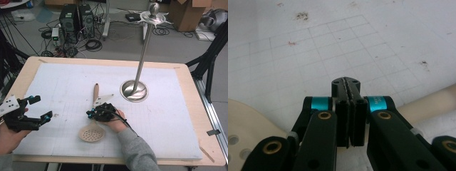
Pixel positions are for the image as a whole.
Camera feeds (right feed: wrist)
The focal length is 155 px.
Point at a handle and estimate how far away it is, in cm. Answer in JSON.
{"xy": [447, 96], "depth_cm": 11.3}
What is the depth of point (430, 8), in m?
0.194
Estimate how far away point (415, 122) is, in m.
0.101
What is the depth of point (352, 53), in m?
0.158
